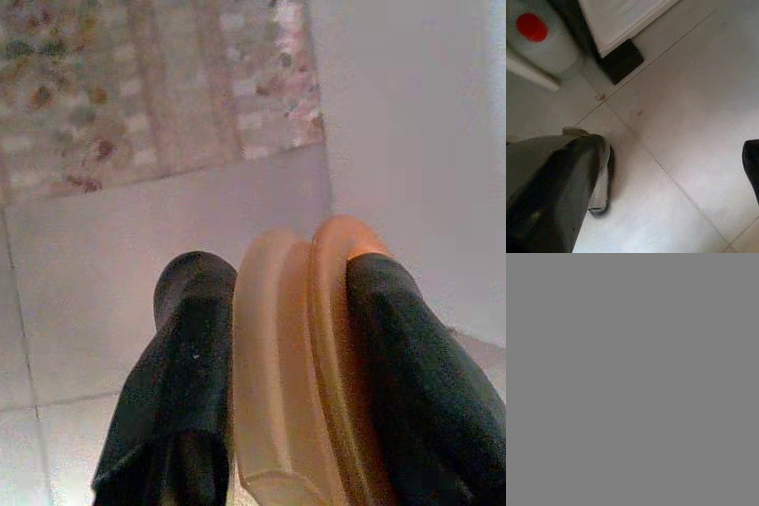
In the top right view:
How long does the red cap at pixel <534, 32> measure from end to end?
5.4 cm.
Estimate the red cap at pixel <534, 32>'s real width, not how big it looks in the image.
3.8 cm.
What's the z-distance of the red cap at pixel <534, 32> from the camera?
35.0 cm.
